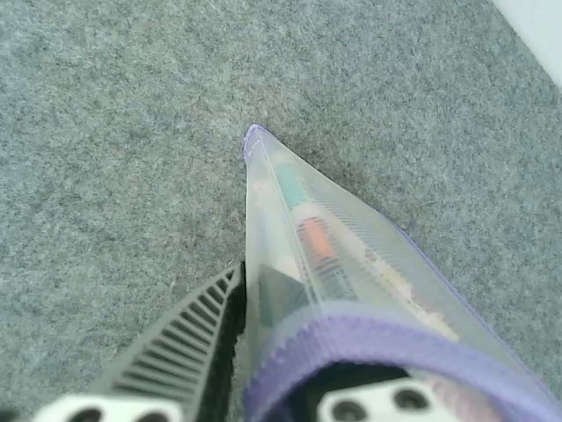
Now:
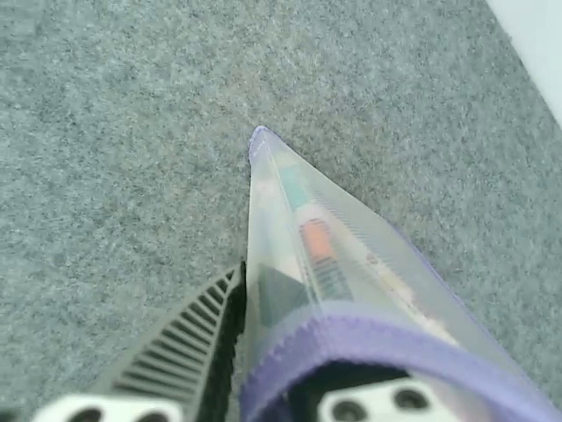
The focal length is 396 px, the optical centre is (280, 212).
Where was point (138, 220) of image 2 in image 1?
[78, 198]
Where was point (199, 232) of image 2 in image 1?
[148, 202]
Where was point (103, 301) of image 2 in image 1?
[56, 286]
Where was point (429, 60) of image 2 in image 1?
out of view
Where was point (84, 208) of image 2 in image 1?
[18, 194]
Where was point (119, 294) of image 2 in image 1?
[73, 276]
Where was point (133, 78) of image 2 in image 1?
[47, 49]
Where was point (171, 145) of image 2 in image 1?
[101, 115]
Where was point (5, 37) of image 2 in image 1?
out of view
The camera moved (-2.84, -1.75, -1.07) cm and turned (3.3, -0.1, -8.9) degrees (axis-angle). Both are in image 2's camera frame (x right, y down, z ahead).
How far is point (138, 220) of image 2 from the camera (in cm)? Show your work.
Match in image 1: (78, 198)
Lens distortion: small
With the camera's turn undone = (78, 198) rotated by (-3.3, 0.1, 8.9) degrees = (82, 190)
Shift in x = 82 - 138 = -56 px
Pixels from centre = 82 - 280 = -198 px
Depth = (focal length · move right - pixels from centre · move ahead) / shift = (396 · (-2.84) - (-198) · (-1.07)) / (-56) = (-1124.64 - 211.86) / (-56) = -1336.5 / (-56) = 23.9 cm
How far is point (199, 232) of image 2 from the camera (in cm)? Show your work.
Match in image 1: (148, 202)
Lens distortion: small
With the camera's turn undone = (148, 202) rotated by (-3.3, 0.1, 8.9) degrees = (150, 205)
Shift in x = 150 - 199 = -49 px
Pixels from centre = 150 - 280 = -130 px
Depth = (focal length · move right - pixels from centre · move ahead) / shift = (396 · (-2.84) - (-130) · (-1.07)) / (-49) = (-1124.64 - 139.1) / (-49) = -1263.74 / (-49) = 25.8 cm
